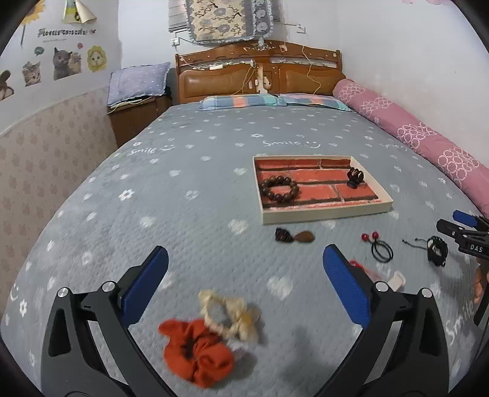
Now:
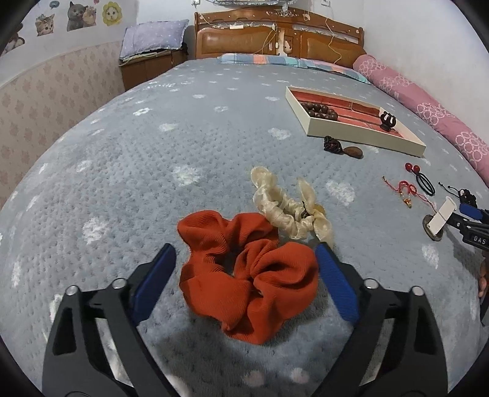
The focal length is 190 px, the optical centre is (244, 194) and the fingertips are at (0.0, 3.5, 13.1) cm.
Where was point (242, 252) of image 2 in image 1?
[195, 344]
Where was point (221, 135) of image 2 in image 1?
[188, 235]
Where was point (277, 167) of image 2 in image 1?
[229, 269]
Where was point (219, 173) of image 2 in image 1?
[186, 277]
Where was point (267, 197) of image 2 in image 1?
[207, 315]
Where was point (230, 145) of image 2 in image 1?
[194, 248]
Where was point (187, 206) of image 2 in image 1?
[165, 306]
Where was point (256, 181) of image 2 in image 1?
[201, 302]
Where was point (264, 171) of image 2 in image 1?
[206, 293]
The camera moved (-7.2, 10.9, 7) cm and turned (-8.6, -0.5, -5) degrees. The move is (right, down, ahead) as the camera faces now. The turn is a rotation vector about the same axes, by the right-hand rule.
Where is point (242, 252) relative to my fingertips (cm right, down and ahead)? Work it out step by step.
Match in image 1: (195, 344)
Lens distortion: too large to triangulate
Depth by eye: about 12.6 cm
Right of the camera: about -0.1 cm
Down from the camera: about 4.0 cm
Offset = (right, down, depth) - fingertips = (-0.1, 4.0, 12.6) - (0.0, 3.5, 13.1) = (-0.1, 0.5, -0.5) cm
Between the fingers? yes
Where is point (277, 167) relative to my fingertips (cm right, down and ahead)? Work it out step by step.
Match in image 1: (229, 269)
Lens distortion: too large to triangulate
Depth by eye: about 23.7 cm
Right of the camera: about 4.3 cm
Down from the camera: about -3.4 cm
Offset = (right, down, depth) - fingertips = (4.3, -3.4, 23.7) - (0.0, 3.5, 13.1) = (4.3, -6.9, 10.6) cm
Between the fingers? no
